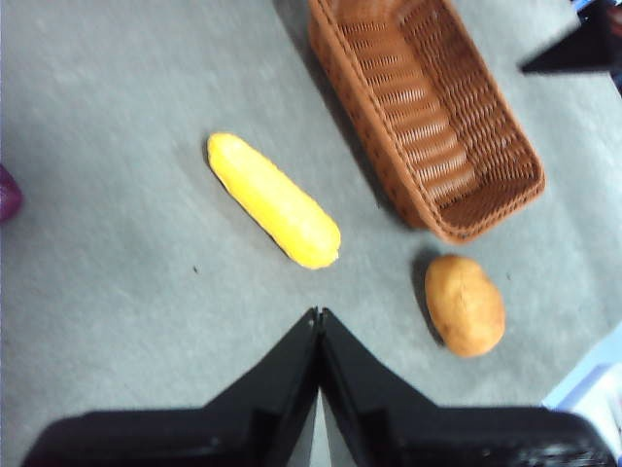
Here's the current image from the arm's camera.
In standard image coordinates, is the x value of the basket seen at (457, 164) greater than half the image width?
yes
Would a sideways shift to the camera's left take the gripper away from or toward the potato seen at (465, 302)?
away from
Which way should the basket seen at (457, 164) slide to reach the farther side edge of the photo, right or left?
left
